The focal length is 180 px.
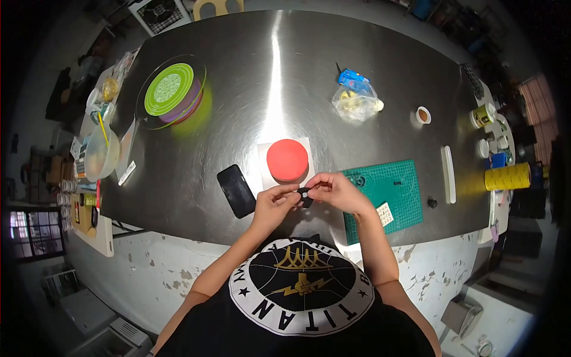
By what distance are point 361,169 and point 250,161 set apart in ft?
1.100

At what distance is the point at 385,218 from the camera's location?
1.645 ft

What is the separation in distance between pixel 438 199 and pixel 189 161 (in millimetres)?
901

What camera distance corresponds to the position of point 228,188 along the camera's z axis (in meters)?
0.516

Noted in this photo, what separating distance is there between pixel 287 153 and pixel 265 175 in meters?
0.100

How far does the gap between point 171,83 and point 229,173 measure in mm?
382

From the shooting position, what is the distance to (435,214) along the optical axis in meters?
0.500

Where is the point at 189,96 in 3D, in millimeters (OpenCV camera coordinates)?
(-350, -315, 541)

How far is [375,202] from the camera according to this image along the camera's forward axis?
0.515m

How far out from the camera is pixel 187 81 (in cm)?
45.4

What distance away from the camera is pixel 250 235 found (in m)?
0.327

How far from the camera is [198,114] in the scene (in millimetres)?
553

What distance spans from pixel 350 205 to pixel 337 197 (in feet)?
0.092

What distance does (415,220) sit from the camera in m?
0.501

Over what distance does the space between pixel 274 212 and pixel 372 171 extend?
0.356m

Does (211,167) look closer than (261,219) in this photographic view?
No

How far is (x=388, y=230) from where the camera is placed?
1.643 ft

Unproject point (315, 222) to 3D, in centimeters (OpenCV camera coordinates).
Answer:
(8.5, 11.2, 50.9)

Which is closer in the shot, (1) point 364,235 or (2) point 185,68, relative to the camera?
(1) point 364,235

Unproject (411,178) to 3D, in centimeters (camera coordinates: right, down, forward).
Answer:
(43.1, -1.5, 51.6)

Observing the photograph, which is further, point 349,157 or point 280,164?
point 349,157
